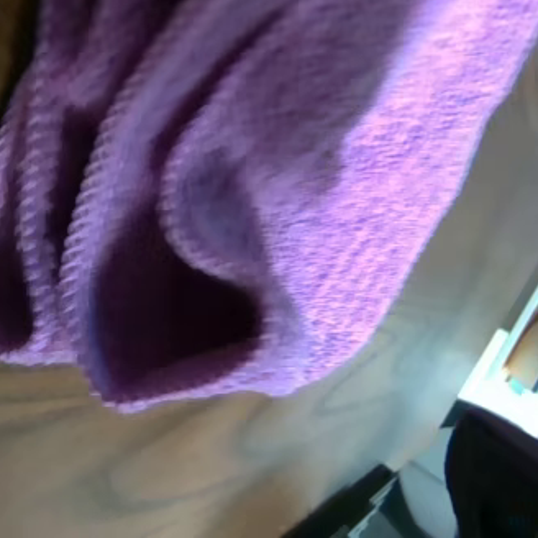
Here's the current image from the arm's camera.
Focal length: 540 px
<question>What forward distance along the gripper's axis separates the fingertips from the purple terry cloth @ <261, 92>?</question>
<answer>roughly 0.023 m</answer>
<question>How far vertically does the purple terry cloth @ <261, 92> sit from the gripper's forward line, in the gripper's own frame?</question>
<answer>0.055 m up</answer>
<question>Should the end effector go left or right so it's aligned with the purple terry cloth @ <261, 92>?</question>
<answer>right</answer>
